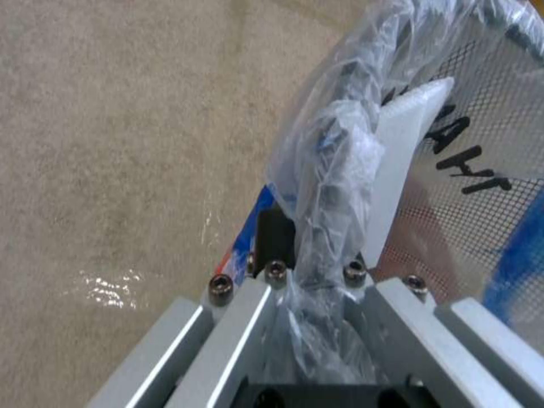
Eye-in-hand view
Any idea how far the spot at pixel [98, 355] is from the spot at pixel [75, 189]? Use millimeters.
187 mm
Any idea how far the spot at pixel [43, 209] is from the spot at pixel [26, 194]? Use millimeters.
29 mm
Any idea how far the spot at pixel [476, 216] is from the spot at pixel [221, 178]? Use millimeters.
383 mm
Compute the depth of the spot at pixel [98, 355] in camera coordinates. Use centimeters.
35.1 cm
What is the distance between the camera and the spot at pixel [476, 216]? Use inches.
7.6 in
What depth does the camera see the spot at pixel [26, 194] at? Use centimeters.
39.2 cm
